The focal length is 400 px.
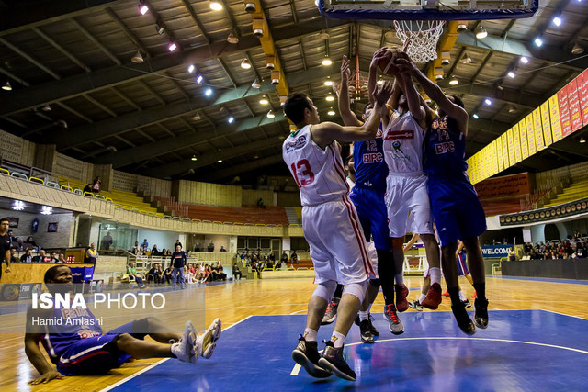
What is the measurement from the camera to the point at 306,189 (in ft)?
10.1

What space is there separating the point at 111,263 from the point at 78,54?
29.6 ft

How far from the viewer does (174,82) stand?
59.7 feet

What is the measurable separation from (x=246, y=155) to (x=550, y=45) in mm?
21891

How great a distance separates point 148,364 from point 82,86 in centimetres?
1518

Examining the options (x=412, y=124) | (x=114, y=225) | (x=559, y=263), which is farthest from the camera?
(x=114, y=225)

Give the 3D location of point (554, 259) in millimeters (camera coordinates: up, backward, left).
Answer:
(-2734, -17172, -11232)

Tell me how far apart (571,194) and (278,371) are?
86.3ft

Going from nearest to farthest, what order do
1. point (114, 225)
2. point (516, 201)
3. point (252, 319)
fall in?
1. point (252, 319)
2. point (114, 225)
3. point (516, 201)

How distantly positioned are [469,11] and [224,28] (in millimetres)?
13183

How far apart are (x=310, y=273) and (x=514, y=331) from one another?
24.0 meters

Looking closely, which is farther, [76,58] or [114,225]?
[114,225]

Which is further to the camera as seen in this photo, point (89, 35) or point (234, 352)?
point (89, 35)

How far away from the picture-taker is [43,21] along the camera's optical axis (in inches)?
449

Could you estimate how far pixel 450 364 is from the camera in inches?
117

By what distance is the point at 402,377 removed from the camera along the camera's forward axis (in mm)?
2691

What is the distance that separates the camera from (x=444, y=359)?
10.3 feet

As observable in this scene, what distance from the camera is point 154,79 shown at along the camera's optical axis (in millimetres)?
17594

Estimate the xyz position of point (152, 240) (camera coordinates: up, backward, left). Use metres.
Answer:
(-3.18, -28.72, 10.17)

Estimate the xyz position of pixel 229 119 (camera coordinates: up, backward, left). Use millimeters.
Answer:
(4357, -22750, 3701)

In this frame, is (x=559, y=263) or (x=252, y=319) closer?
(x=252, y=319)

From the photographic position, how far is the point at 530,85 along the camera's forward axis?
19125mm

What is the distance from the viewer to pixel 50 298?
3.03 m
